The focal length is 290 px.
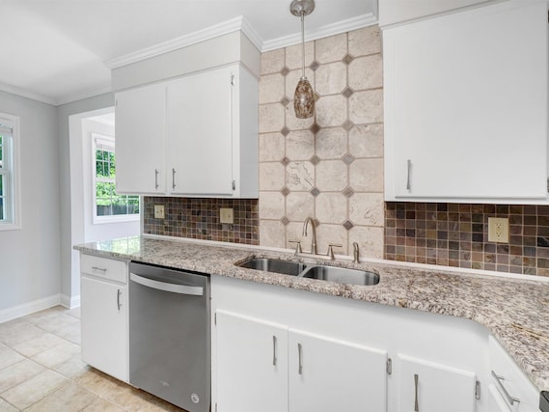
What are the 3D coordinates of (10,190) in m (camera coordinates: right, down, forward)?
(-2.78, -0.16, 2.90)

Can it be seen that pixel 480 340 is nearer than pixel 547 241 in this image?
Yes

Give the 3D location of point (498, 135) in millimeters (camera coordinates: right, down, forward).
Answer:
(935, -295, 1231)

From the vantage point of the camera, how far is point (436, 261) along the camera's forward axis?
1.59 metres

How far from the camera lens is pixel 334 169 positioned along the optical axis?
1.83 meters

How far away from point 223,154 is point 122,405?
5.58 feet

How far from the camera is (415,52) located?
4.44ft

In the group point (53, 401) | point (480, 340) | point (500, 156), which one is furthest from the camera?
point (53, 401)

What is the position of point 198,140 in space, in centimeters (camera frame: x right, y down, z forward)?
(-52, -44, 190)

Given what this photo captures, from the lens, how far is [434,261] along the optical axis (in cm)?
159

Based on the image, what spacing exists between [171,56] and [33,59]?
1293 mm

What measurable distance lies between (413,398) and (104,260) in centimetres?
191

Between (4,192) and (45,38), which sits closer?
(45,38)

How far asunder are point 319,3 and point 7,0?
5.80ft

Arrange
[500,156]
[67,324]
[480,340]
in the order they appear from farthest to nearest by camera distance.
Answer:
[67,324] > [500,156] > [480,340]

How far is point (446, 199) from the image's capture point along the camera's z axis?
134cm

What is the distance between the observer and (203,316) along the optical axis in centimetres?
156

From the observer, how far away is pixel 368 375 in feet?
3.98

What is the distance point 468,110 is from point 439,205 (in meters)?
0.51

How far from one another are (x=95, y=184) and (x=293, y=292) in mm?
3537

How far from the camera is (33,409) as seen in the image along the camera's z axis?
66.6 inches

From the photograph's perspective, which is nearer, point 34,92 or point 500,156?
point 500,156

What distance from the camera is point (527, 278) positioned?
56.1 inches
